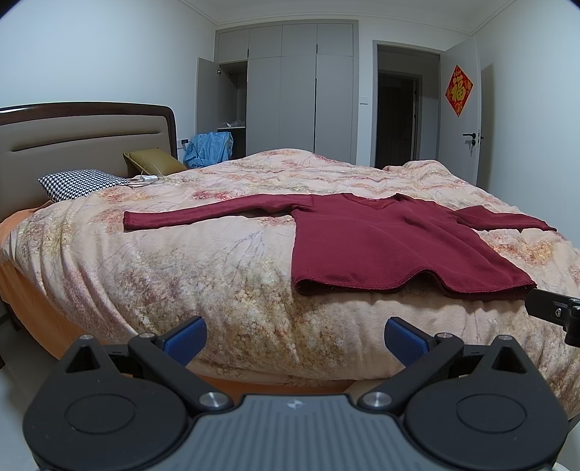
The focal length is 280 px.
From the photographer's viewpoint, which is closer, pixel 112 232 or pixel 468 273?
pixel 468 273

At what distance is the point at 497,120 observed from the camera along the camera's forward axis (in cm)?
203.1

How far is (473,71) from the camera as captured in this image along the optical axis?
6.056 feet

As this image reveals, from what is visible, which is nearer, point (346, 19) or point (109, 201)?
point (109, 201)

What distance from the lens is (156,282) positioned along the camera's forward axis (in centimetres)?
38.4

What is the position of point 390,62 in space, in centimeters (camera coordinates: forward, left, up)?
(350.0, -150.8, 269.1)

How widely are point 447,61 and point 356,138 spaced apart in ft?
4.843

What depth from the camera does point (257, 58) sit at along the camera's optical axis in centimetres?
290.0

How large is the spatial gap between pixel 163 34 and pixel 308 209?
2.698 meters

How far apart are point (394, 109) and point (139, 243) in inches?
186.88

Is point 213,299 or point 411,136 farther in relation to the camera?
point 411,136

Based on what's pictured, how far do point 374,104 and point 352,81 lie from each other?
371 mm

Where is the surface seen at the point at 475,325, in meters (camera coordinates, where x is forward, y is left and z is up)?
(0.277, -0.229, -0.109)

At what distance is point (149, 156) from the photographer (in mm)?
1757

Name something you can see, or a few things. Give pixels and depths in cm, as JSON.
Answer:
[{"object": "open doorway", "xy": [397, 115], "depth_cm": 418.3}, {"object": "houndstooth pillow", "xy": [79, 183], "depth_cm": 100.6}, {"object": "headboard", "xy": [79, 141], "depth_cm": 125.1}, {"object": "blue garment", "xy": [210, 149], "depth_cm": 280.3}, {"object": "olive pillow", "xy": [153, 160], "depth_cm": 174.6}, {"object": "wardrobe", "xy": [296, 92], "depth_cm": 294.1}]

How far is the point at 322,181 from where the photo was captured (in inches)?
44.34

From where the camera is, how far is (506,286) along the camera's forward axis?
29.8 centimetres

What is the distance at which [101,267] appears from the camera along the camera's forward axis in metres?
0.409
